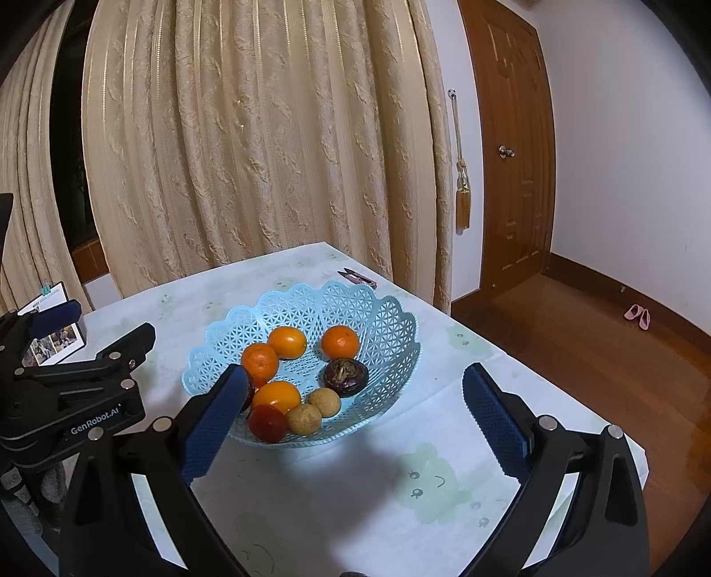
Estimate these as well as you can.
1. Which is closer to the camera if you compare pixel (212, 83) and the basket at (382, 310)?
The basket at (382, 310)
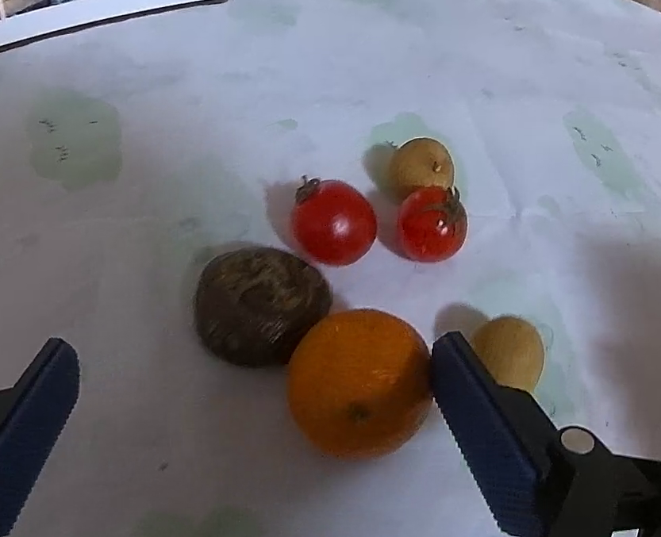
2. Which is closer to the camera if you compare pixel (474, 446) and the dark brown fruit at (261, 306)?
Pixel (474, 446)
